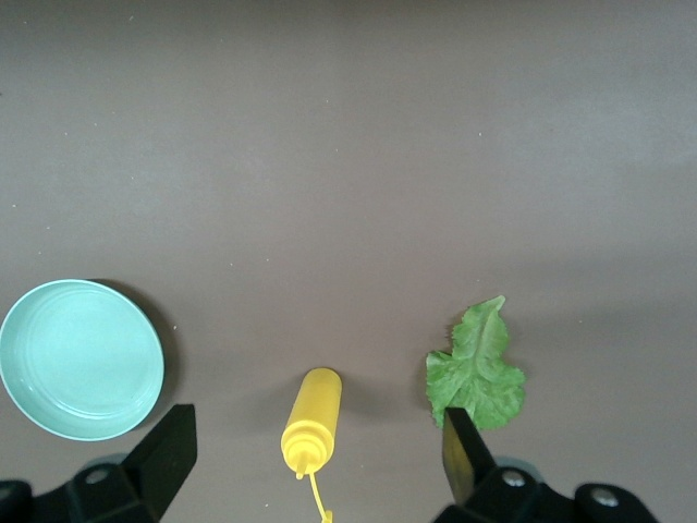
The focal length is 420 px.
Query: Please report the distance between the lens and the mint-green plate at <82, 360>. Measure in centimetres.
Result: 51.2 centimetres
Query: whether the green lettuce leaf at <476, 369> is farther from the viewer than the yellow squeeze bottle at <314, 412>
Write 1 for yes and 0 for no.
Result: 1
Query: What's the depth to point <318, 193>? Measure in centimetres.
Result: 47.6 centimetres
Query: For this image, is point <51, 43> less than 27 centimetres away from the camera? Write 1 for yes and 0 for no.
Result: 0
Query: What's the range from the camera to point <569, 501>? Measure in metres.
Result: 0.102 metres
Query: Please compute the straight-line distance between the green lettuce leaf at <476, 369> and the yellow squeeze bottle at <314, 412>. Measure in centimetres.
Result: 20.0 centimetres
